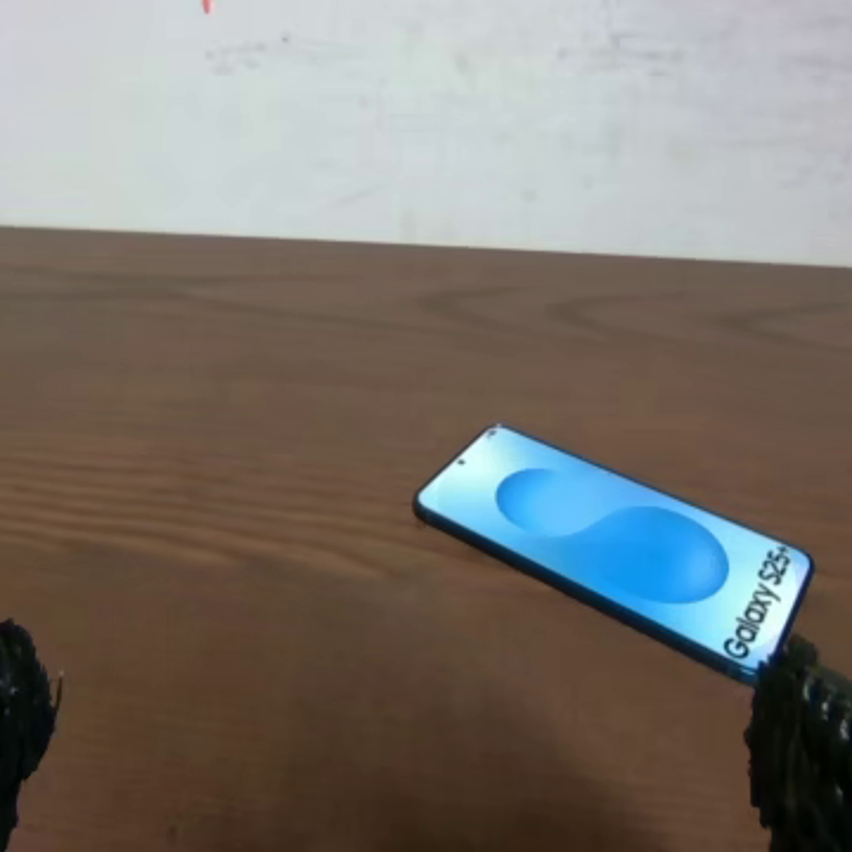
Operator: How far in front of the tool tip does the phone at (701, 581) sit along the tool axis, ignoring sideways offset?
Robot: Close to 0.180 metres.
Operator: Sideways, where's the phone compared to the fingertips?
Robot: Looks like 0.122 metres right.
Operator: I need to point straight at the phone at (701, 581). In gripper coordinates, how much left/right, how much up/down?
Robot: Shift 0.122 metres right and 0.119 metres down.
